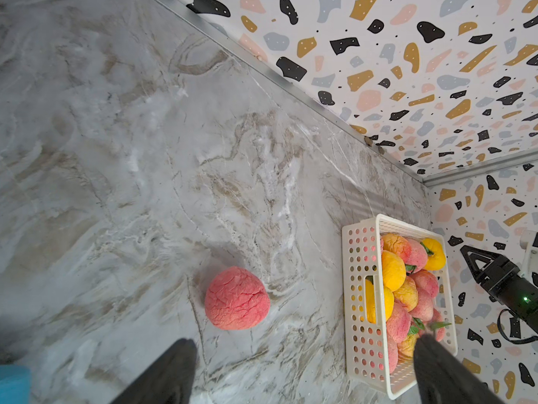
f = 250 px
The basket seen at (358,252) sits 429 millimeters from the camera.
In this image, the basket seen at (358,252) sits on the gripper's right.
